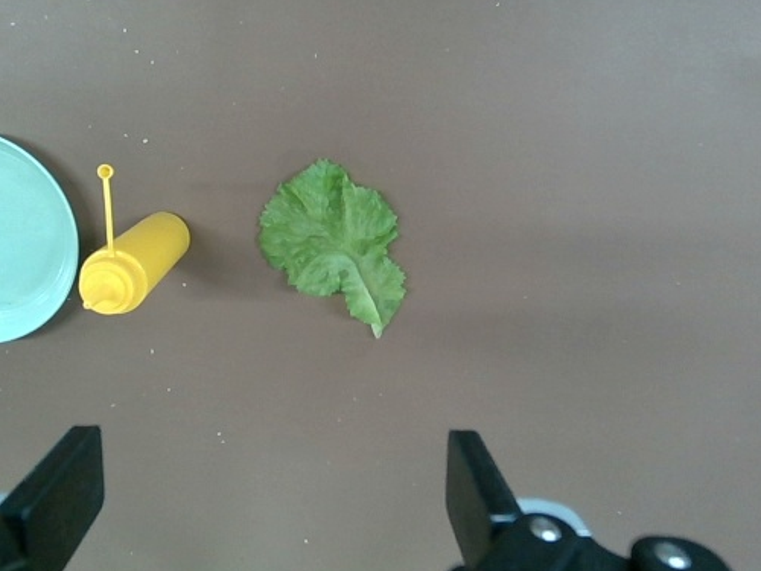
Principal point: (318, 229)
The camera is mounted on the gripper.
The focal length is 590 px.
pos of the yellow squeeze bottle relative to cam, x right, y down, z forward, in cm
(-13.4, 3.0, 39.8)
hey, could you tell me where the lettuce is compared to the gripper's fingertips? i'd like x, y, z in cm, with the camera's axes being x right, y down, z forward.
(1.8, -6.1, 36.9)
